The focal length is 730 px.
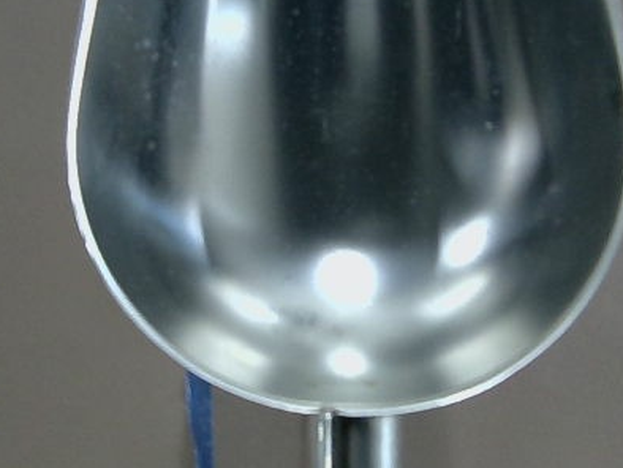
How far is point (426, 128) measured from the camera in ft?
0.448

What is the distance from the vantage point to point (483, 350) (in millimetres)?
118

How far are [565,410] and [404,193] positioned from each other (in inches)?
6.87

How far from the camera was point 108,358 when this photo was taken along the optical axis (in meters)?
0.291

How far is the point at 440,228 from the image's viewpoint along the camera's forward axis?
0.135 meters

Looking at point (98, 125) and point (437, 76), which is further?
point (437, 76)

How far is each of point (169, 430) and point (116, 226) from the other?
19.0 cm

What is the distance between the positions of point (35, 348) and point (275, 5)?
0.686 ft

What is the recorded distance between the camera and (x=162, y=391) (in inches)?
11.37

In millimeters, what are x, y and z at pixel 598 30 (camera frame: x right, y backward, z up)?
(46, -120, 33)

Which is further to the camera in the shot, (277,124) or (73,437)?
(73,437)

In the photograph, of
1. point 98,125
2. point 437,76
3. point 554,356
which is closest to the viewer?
point 98,125

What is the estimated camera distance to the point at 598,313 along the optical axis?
10.88 inches

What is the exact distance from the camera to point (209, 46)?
0.133 metres

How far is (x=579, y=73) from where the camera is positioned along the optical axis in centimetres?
12.3

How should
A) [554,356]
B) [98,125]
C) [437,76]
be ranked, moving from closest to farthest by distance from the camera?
[98,125]
[437,76]
[554,356]

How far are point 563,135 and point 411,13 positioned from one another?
0.118ft

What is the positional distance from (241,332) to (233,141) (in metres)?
0.035

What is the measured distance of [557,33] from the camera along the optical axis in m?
0.126

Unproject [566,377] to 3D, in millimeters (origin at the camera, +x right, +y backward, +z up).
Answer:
(96, -276, -54)

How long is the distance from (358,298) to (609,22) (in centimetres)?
6.1

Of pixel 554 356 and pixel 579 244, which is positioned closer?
pixel 579 244

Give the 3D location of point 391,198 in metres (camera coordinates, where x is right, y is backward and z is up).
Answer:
(0.015, -0.137, 0.007)
